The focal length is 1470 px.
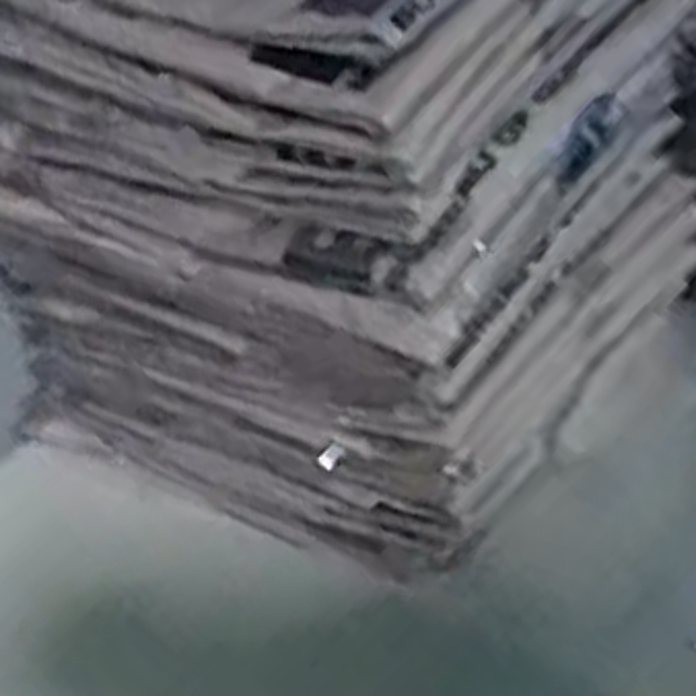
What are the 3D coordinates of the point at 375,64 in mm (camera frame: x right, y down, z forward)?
(9, -98, 521)

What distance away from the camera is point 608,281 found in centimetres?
70.7

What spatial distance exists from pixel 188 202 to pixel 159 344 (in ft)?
0.305

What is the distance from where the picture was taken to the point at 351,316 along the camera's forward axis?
23.00 inches

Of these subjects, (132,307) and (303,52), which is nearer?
(303,52)

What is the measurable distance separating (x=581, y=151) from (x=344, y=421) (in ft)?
0.505

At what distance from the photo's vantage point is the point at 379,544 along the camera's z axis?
2.238 ft

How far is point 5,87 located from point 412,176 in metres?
0.202

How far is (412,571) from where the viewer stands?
2.212ft

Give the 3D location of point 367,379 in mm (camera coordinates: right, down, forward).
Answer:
(8, 14, 625)

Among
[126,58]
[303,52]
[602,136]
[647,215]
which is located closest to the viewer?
[303,52]

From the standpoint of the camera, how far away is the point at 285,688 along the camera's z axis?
0.607 meters

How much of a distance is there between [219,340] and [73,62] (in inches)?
5.29

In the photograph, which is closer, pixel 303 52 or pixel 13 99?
pixel 303 52

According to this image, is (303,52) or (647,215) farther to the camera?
(647,215)

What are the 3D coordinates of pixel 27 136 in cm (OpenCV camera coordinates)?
(-14.2, -9.3, 65.1)

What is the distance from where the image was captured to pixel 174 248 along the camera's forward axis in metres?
0.616

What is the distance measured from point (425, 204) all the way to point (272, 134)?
0.065 metres

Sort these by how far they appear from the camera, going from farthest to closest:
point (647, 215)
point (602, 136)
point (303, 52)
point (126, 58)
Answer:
point (647, 215), point (602, 136), point (126, 58), point (303, 52)

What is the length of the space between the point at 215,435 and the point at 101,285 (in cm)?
9.1

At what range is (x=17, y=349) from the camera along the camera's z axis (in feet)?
2.424

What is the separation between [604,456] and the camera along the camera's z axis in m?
0.740

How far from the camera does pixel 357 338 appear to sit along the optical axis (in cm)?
59.2
